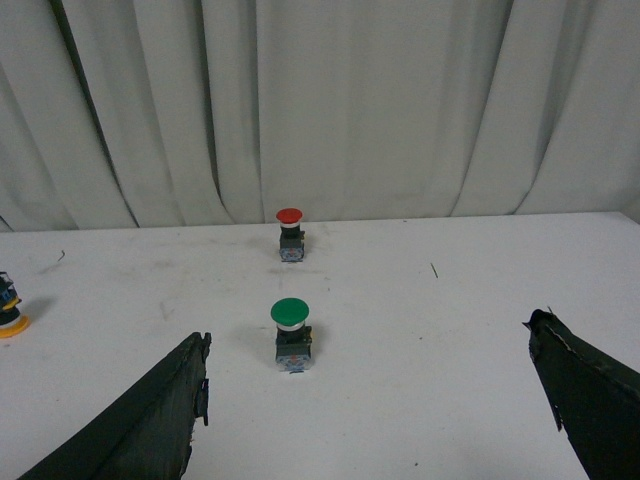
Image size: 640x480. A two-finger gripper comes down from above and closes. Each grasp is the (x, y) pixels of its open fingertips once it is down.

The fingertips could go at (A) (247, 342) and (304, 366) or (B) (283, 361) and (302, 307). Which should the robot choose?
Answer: B

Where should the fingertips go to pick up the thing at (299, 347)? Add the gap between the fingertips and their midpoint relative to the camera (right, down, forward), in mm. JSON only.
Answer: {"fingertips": [[264, 333], [320, 331]], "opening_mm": 59, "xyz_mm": [-30, 92, 418]}

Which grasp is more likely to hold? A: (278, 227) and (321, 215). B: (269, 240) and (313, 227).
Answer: B

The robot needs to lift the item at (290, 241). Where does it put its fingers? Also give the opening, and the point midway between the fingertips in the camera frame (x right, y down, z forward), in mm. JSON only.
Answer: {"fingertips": [[270, 233], [309, 230]], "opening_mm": 58, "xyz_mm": [-46, -19, 602]}

